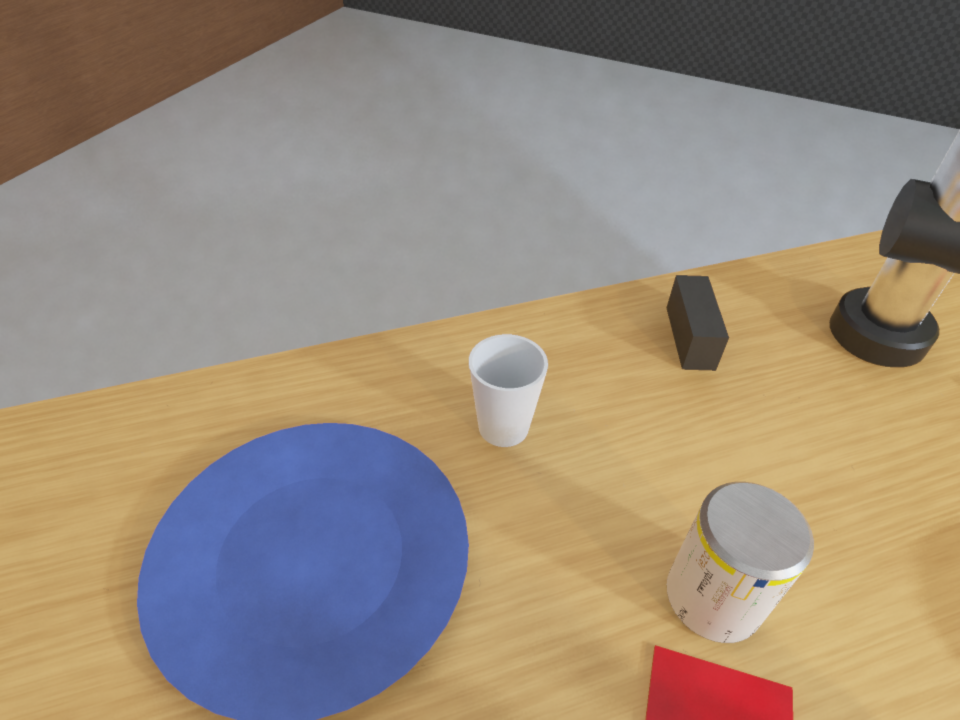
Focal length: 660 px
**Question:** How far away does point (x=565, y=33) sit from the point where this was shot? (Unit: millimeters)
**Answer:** 3119 mm

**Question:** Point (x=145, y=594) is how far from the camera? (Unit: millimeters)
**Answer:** 496 mm

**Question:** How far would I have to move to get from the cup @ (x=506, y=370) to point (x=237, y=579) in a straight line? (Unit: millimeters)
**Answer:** 287 mm

